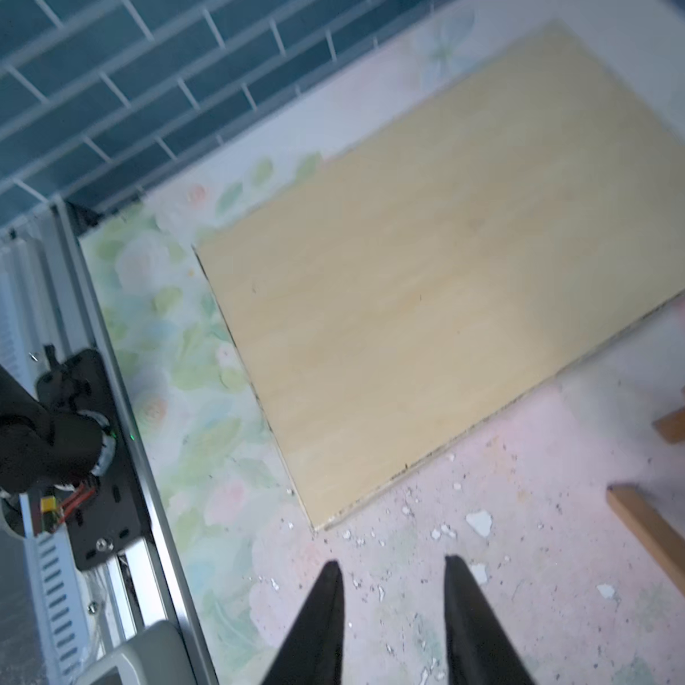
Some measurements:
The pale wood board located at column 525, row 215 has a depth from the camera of 375 mm.
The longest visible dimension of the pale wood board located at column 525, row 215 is 461 mm.
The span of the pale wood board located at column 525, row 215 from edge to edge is 308 mm.
